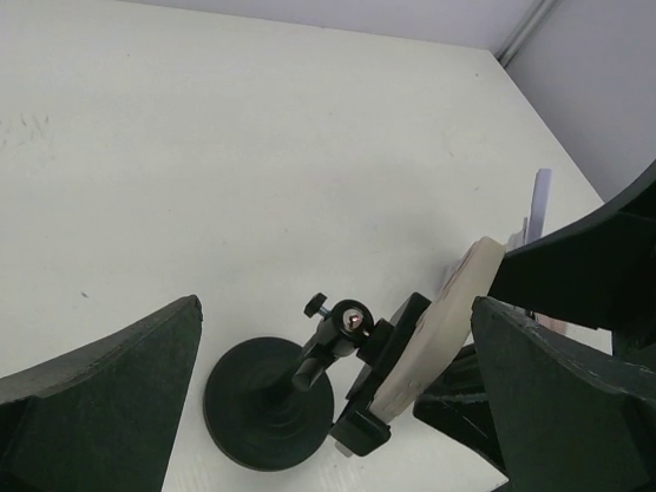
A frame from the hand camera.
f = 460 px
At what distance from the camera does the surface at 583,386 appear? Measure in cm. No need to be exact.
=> 8
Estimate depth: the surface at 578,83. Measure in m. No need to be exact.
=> 0.85
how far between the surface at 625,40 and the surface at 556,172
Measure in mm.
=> 256
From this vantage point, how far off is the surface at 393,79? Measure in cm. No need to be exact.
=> 76
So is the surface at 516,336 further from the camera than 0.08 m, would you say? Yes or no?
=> Yes.
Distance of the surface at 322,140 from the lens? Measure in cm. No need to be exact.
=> 61
